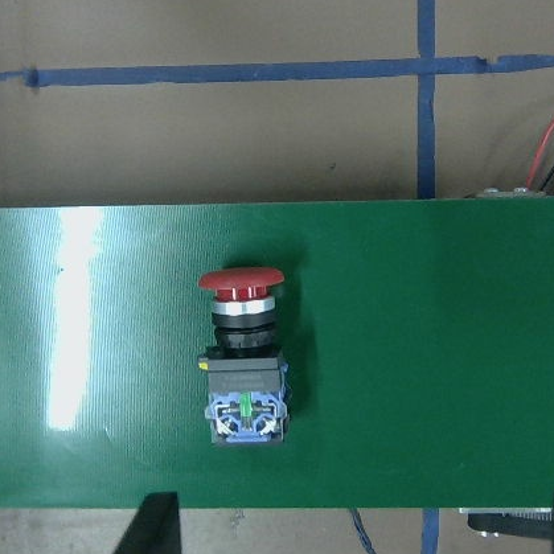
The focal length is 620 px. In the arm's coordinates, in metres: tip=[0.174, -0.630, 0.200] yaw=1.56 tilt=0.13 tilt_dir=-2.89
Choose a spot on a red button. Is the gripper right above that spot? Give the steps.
Red button: pixel (237, 283)
Where the gripper would land: (353, 405)
Error right in the picture ≈ -0.052 m
Error up in the picture ≈ 0.060 m
Picture right, in the arm's axes = (cos(yaw), sin(yaw)) = (cos(1.56), sin(1.56)) = (0.011, 1.000)
Picture up, in the arm's axes = (-sin(yaw), cos(yaw)) = (-1.000, 0.011)
Move = error right × picture right + error up × picture up = -0.052 × (0.011, 1.000) + 0.060 × (-1.000, 0.011) = (-0.061, -0.051) m
Target = tip + move = (0.174, -0.630) + (-0.061, -0.051) = (0.113, -0.681) m
Distance to move = √((-0.061)² + (-0.051)²) = 0.080 m
Lined up (within 0.02 m)? 0.080 ≥ 0.02, so no
